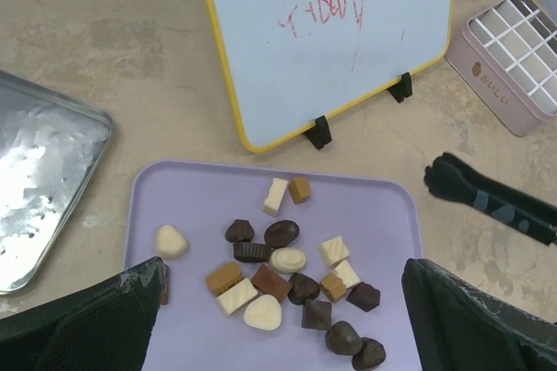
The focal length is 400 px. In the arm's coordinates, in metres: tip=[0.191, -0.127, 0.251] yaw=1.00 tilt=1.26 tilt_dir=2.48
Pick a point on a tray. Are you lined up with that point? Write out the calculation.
Tray: pixel (13, 141)
Spot straight below the gripper: (226, 330)
Error right in the picture: about -0.208 m
Error up in the picture: about 0.155 m
Picture right, in the arm's axes = (cos(yaw), sin(yaw)) = (cos(1.00), sin(1.00)) = (0.540, 0.841)
Picture up, in the arm's axes = (-sin(yaw), cos(yaw)) = (-0.841, 0.540)
Move = error right * picture right + error up * picture up = -0.208 * (0.540, 0.841) + 0.155 * (-0.841, 0.540) = (-0.243, -0.091) m
Target = tip + move = (0.191, -0.127) + (-0.243, -0.091) = (-0.052, -0.218) m
Distance to move = sqrt((-0.243)^2 + (-0.091)^2) = 0.259 m
Lined up (within 0.02 m)? 0.259 >= 0.02, so no
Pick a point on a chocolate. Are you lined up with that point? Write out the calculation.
Chocolate: pixel (282, 232)
Spot straight below the gripper: (226, 330)
Error right in the picture: about 0.044 m
Error up in the picture: about 0.090 m
Picture right, in the arm's axes = (cos(yaw), sin(yaw)) = (cos(1.00), sin(1.00)) = (0.540, 0.841)
Picture up, in the arm's axes = (-sin(yaw), cos(yaw)) = (-0.841, 0.540)
Move = error right * picture right + error up * picture up = 0.044 * (0.540, 0.841) + 0.090 * (-0.841, 0.540) = (-0.052, 0.086) m
Target = tip + move = (0.191, -0.127) + (-0.052, 0.086) = (0.139, -0.041) m
Distance to move = sqrt((-0.052)^2 + 0.086^2) = 0.100 m
Lined up (within 0.02 m)? 0.100 >= 0.02, so no
